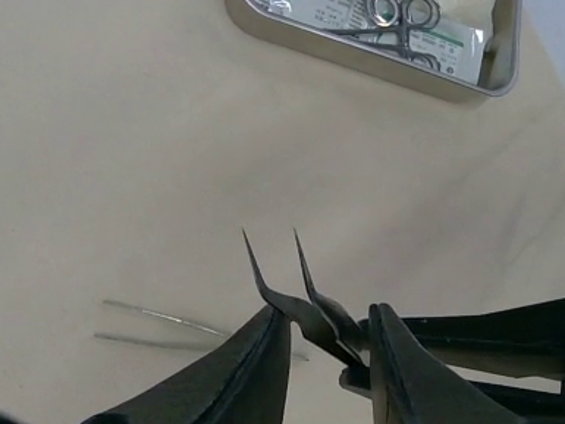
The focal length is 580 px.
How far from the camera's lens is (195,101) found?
0.399m

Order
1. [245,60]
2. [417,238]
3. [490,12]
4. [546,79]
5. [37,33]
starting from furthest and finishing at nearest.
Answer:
[546,79] > [490,12] > [417,238] > [245,60] > [37,33]

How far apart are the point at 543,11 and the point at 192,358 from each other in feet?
1.486

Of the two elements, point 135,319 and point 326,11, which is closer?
point 135,319

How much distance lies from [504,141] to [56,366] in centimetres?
39.0

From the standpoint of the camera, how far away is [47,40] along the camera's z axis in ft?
1.216

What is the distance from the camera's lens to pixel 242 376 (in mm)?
93

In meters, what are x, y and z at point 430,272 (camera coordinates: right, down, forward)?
(0.118, 0.048, 0.447)

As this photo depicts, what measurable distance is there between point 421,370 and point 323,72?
370 mm

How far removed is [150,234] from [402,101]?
223mm

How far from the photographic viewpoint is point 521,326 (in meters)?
0.151

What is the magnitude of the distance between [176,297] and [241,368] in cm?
28.8

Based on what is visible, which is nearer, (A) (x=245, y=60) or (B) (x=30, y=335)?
(B) (x=30, y=335)

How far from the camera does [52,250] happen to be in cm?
35.5

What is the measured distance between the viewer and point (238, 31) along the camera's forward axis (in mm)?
417

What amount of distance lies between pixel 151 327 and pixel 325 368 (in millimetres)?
123

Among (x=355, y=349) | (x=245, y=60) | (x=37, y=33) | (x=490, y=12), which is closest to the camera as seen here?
(x=355, y=349)

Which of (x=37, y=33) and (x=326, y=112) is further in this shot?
(x=326, y=112)

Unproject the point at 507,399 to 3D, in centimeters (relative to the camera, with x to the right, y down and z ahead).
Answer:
(5.9, 4.9, 14.2)

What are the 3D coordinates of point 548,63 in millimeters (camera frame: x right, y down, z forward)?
(252, -141, 530)

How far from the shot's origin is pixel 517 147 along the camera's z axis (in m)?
0.500

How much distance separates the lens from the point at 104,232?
1.203 ft

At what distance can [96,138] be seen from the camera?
37.3cm
